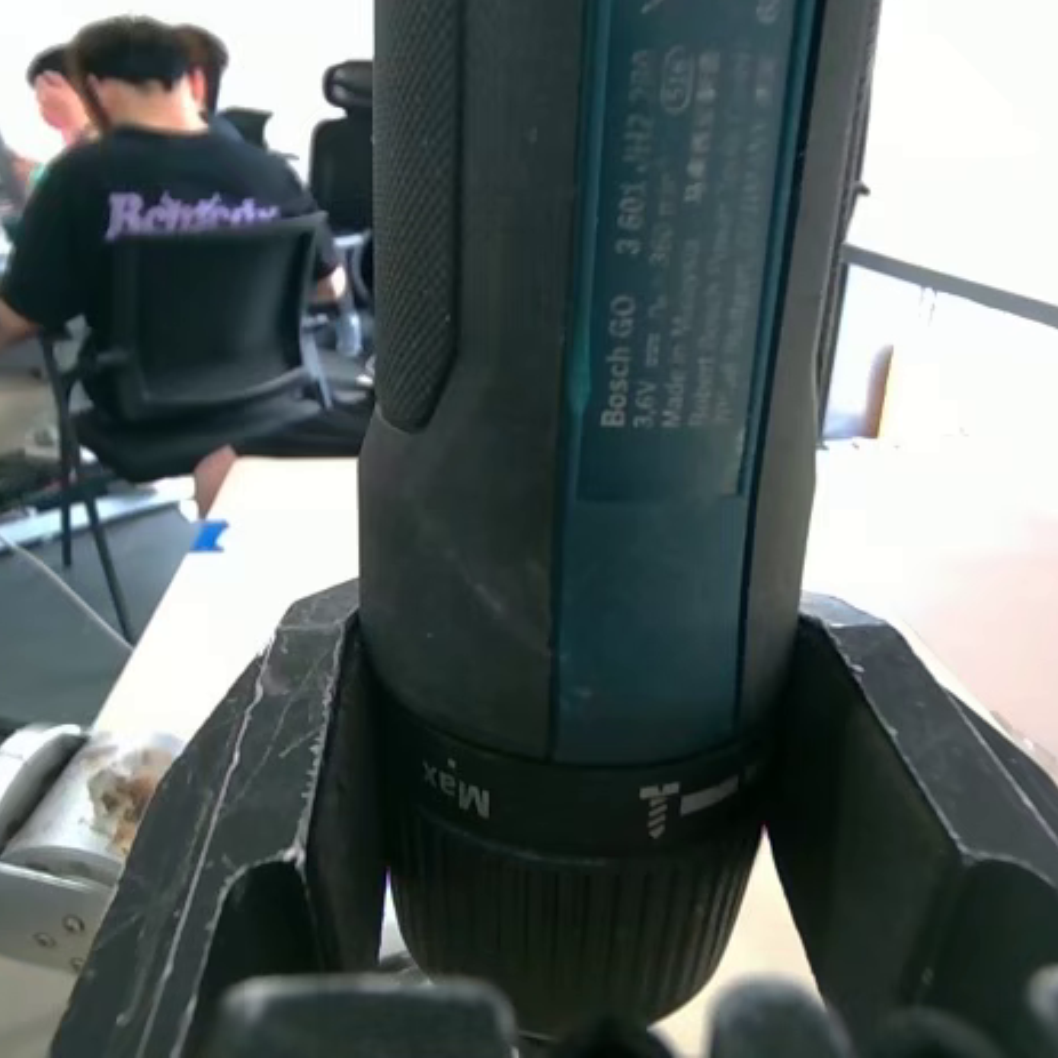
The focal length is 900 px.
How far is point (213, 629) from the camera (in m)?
0.472
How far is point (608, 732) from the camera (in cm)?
6.7
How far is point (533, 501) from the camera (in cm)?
6.2
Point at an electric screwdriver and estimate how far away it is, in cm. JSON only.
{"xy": [608, 247], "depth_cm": 5.8}
